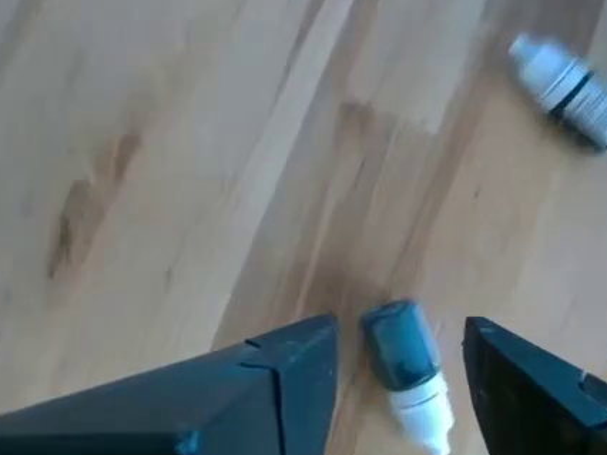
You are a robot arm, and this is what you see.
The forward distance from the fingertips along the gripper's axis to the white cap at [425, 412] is 18 millimetres.
